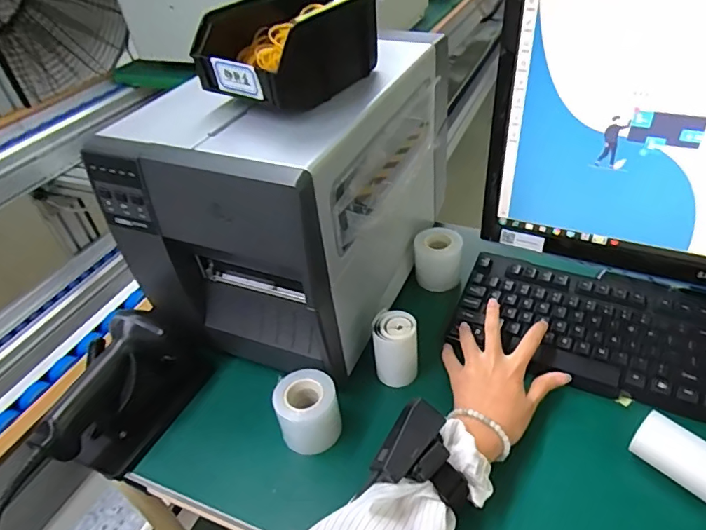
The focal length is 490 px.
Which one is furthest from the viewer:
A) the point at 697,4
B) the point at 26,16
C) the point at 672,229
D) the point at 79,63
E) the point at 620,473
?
the point at 79,63

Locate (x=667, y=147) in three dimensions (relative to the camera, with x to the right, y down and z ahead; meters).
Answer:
(0.300, -0.112, 0.451)

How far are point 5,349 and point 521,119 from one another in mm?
1124

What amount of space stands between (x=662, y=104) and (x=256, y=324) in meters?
0.455

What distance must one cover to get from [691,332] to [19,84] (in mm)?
1701

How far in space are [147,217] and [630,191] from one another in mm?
476

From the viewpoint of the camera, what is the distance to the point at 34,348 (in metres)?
1.130

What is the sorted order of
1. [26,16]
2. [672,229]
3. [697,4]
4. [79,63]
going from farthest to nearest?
[79,63] → [26,16] → [672,229] → [697,4]

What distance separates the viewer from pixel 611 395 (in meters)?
0.494

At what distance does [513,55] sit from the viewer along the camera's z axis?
0.491 metres

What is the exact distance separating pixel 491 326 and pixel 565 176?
0.180 metres

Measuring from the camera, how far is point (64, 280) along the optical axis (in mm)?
1225

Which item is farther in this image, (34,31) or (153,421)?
(34,31)

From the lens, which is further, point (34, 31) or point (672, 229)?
point (34, 31)

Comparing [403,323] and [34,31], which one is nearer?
[403,323]

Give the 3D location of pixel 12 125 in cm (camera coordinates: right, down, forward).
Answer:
(-66.4, -27.3, 102.6)

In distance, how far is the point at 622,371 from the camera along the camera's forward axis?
0.498 m

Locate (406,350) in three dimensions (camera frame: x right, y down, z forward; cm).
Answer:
(5.8, 9.2, 52.2)

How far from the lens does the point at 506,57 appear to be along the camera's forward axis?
0.496m

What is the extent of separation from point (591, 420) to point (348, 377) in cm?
25.9

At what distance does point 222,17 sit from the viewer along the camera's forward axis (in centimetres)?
46.9

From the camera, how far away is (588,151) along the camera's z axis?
0.491 meters

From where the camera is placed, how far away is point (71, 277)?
1.223 metres
